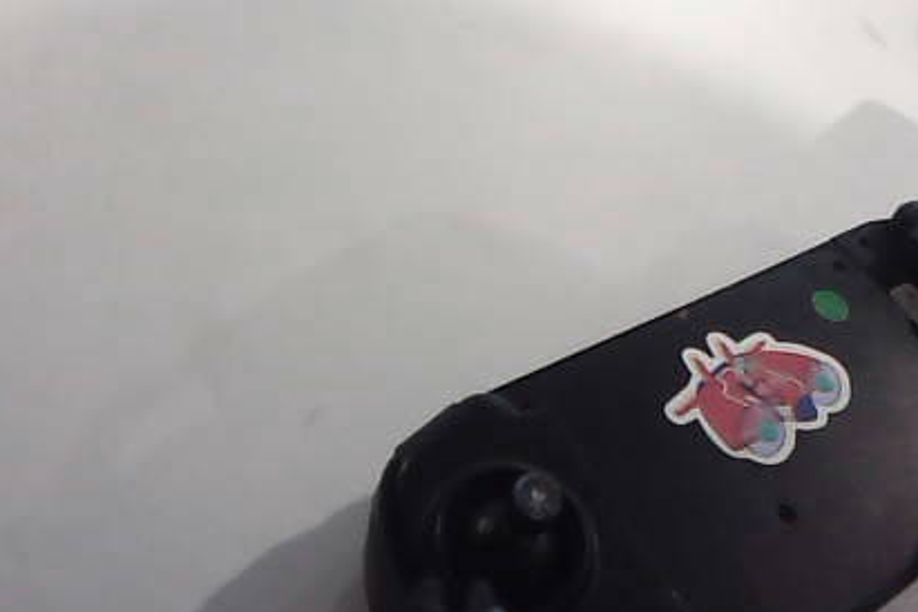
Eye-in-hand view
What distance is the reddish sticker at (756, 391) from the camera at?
0.24 metres
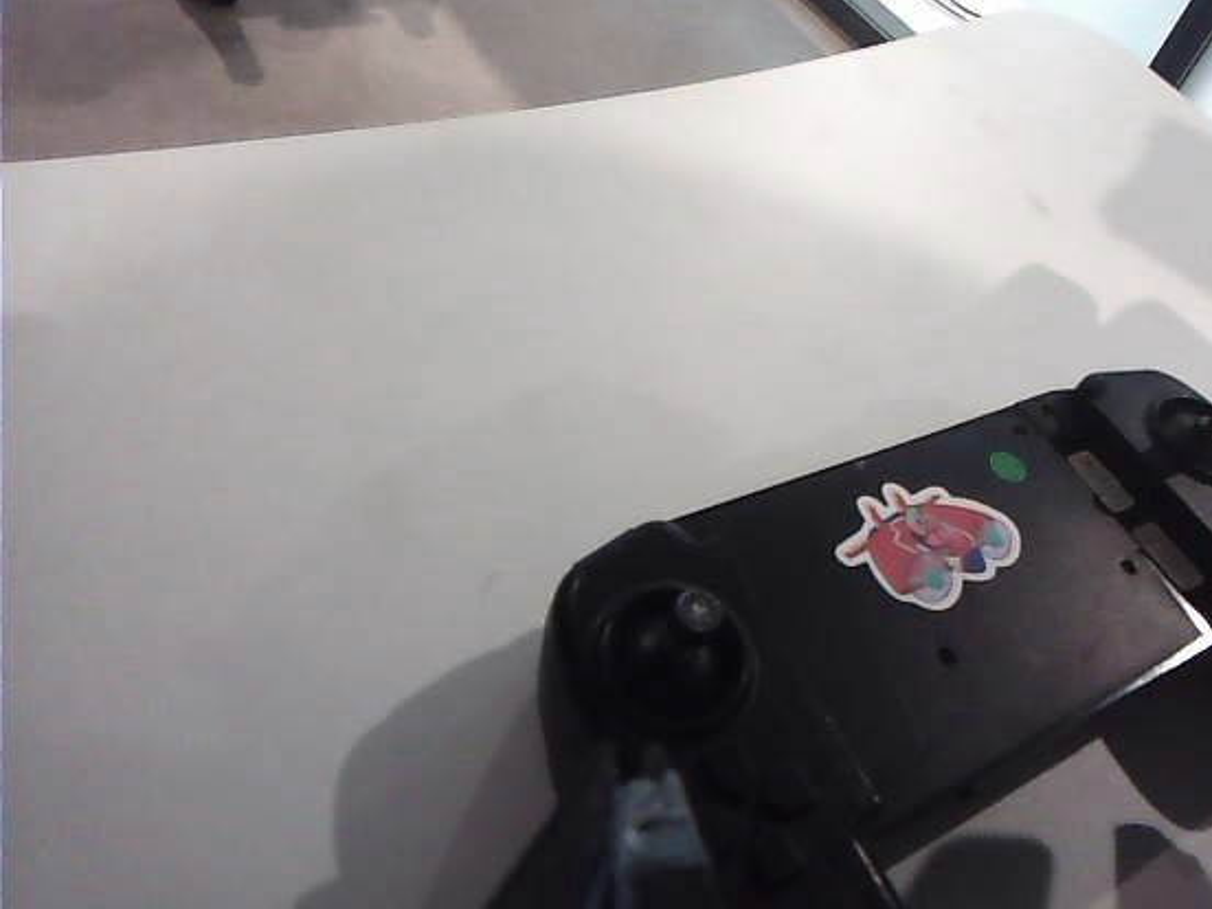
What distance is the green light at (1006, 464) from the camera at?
0.27 metres
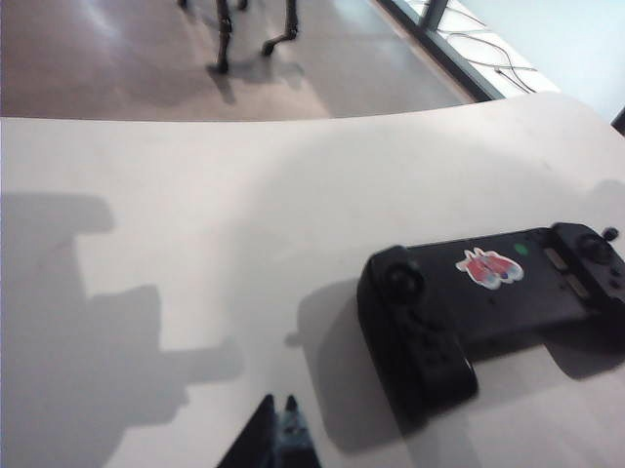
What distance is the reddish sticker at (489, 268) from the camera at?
0.32 metres
